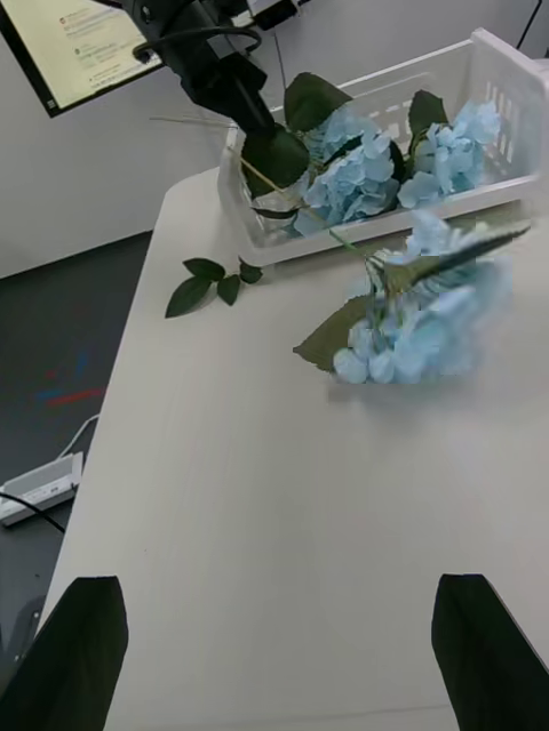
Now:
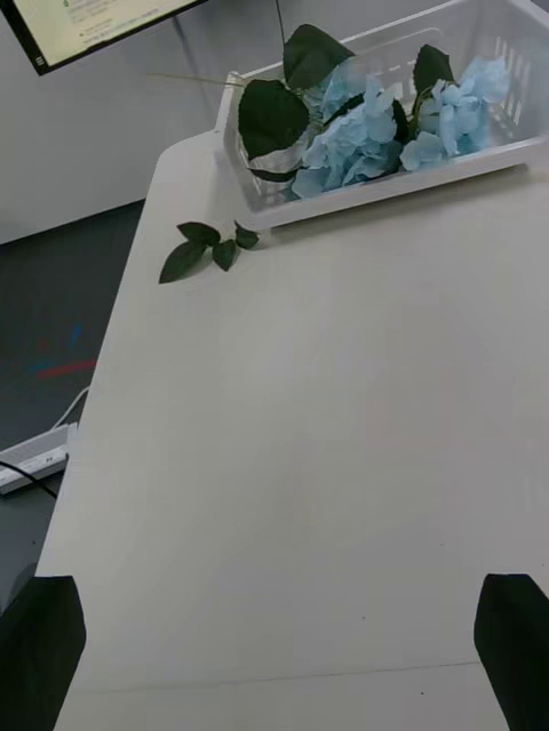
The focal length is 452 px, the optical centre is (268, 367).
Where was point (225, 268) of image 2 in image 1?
[230, 303]
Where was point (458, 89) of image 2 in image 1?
[451, 131]
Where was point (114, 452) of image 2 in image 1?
[121, 487]
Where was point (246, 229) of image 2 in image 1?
[250, 264]
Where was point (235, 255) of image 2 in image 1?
[239, 290]
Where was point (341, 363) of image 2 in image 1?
[344, 397]
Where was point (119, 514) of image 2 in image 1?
[126, 550]
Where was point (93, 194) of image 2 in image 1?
[99, 227]
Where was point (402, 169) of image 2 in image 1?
[399, 207]
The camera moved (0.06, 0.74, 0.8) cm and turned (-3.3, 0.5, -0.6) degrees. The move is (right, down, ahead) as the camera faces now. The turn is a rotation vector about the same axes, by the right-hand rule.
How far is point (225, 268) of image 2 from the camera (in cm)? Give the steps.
Same point in image 1: (230, 303)
Lens distortion: small
Corrected for the turn = (230, 303) rotated by (3.3, -0.5, 0.6) degrees = (226, 276)
Disparity in y = 276 - 268 = 8 px, too small to triangulate
Estimated depth ≈ 54.5 cm
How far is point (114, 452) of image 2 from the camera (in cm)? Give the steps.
Same point in image 1: (121, 487)
Lens distortion: small
Corrected for the turn = (121, 487) rotated by (3.3, -0.5, 0.6) degrees = (118, 458)
Disparity in y = 458 - 452 = 6 px, too small to triangulate
Estimated depth ≈ 41.5 cm
